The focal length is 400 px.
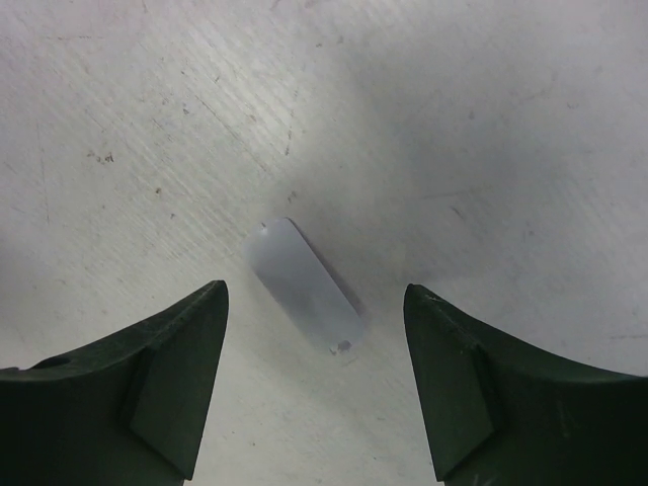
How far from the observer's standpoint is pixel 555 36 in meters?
0.110

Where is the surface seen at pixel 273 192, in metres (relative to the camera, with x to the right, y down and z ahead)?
(-0.018, -0.018, 0.150)

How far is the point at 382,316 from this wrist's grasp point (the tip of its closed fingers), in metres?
0.033

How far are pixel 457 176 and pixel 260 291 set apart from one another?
92mm

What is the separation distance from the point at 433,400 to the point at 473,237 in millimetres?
59

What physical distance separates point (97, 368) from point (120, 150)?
0.112 m

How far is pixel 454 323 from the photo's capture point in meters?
0.101

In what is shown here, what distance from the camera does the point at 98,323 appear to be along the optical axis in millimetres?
204

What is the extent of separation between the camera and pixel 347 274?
0.158 meters

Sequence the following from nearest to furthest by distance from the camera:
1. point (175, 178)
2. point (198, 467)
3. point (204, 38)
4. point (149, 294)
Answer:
point (204, 38)
point (175, 178)
point (149, 294)
point (198, 467)

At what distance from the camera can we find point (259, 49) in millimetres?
129

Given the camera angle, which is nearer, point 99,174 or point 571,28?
point 571,28

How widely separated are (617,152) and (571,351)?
3.02 inches

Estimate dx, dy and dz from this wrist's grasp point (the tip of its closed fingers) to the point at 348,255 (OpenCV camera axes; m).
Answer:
(0.013, -0.013, 0.005)

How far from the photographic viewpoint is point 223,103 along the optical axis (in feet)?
0.456

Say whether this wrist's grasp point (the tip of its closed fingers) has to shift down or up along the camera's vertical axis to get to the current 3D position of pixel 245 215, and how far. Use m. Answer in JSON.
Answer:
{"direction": "up", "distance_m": 0.029}

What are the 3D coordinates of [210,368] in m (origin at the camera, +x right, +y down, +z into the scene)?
(-0.036, 0.041, 0.128)

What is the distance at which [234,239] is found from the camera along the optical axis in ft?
0.534

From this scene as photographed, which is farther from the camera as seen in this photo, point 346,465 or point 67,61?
point 346,465

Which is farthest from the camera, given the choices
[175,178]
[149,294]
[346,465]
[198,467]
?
[198,467]

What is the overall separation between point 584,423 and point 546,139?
0.311 feet

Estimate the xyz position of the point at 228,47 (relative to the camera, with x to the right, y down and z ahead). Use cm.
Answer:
(-3.1, -6.4, 13.0)

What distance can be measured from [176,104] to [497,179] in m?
0.114

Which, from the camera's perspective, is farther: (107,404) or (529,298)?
(529,298)

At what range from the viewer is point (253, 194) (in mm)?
152

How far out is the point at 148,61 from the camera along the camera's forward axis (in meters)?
0.138

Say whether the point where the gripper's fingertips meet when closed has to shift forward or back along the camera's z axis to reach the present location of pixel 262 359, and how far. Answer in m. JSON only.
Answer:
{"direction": "forward", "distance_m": 0.040}
